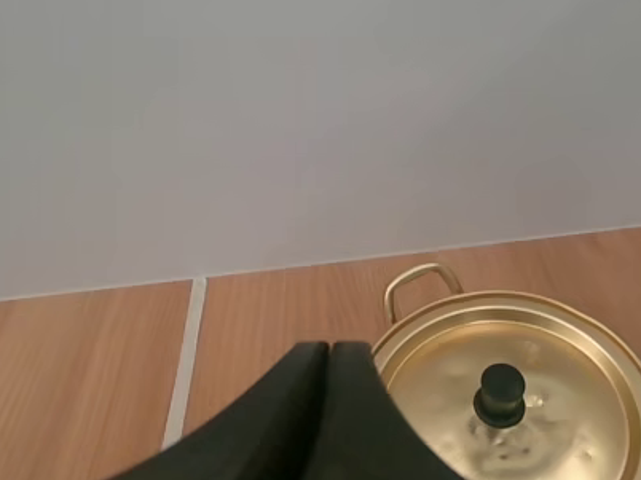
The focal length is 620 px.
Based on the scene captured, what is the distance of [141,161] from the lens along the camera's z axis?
0.480 metres

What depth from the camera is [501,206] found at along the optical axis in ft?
1.663

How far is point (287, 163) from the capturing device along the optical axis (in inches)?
18.85

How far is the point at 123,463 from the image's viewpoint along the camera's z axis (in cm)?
44.4

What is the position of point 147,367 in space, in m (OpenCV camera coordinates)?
(-0.132, 0.098, 0.503)

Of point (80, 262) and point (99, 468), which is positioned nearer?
point (99, 468)

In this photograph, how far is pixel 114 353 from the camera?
1.708 feet

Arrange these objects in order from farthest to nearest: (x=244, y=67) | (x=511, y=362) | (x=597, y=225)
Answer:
(x=597, y=225) > (x=244, y=67) > (x=511, y=362)

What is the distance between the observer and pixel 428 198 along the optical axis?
50.2cm

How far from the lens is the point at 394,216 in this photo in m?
0.515

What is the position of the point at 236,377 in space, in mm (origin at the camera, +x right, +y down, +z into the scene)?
(-61, 103, 481)

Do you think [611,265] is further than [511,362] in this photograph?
Yes

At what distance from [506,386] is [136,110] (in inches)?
12.19

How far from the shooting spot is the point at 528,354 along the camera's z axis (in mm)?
363

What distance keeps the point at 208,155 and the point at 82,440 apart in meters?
0.221

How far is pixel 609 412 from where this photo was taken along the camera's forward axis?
0.326 metres

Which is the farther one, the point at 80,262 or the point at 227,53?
the point at 80,262

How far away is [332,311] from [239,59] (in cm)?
21.1

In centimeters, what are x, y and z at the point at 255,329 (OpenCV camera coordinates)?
(-5.0, 7.2, 51.3)

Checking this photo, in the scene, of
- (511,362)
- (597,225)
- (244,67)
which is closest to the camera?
(511,362)

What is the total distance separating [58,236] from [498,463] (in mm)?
393

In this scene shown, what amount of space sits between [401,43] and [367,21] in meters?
0.028

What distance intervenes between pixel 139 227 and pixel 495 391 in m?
0.328
